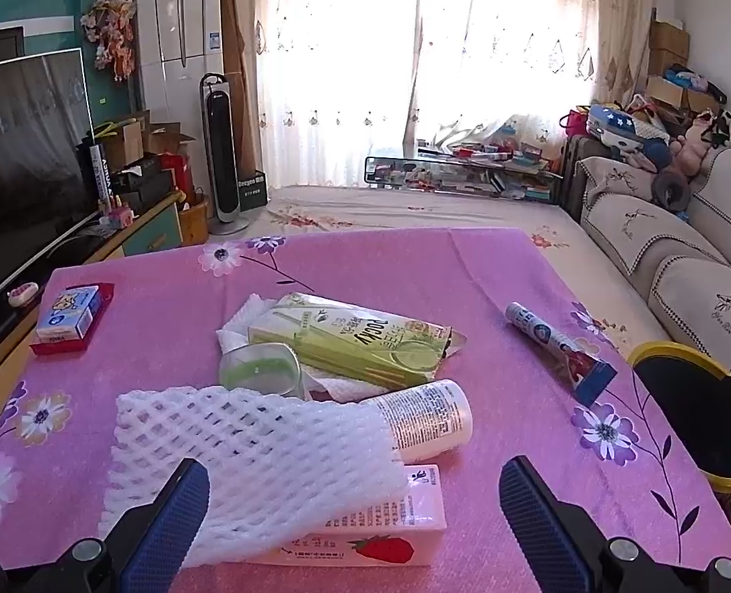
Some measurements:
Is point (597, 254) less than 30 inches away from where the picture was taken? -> no
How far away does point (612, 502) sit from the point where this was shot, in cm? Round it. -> 22 centimeters
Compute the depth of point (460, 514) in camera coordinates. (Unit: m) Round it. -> 0.22 meters
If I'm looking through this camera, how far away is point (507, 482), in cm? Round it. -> 10 centimeters
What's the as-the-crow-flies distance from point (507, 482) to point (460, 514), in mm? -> 148 millimeters
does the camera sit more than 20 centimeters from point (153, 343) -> yes
